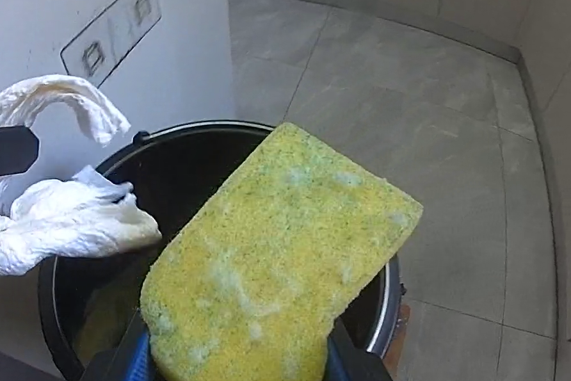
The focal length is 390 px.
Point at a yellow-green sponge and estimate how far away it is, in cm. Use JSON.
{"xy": [281, 282], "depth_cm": 11.2}
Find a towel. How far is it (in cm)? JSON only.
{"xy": [50, 218], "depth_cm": 15.2}
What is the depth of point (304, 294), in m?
0.110
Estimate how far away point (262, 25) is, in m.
1.536
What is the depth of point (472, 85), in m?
1.310
